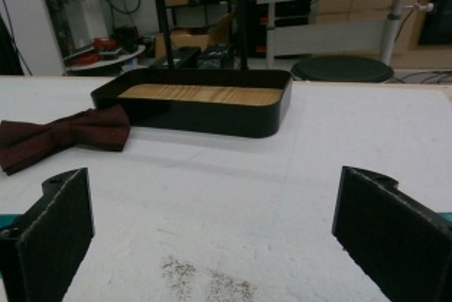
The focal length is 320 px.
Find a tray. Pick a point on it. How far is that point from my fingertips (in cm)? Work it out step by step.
Where the fingertips would meet: at (205, 191), depth ≈ 11.2 cm
Tray: at (201, 114), depth ≈ 28.2 cm
Ahead = object depth − fingertip depth = 28.2 − 11.2 = 17.0 cm
Right of the fingertips ≈ 1.0 cm
Down from the fingertips ≈ -5.8 cm
Straight-line distance = √(ahead² + right² + down²) = √(17.0² + 1.0² + (-5.8)²) = 18.0 cm
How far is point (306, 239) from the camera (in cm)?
17.4
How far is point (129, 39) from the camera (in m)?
3.055
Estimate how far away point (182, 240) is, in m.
0.184
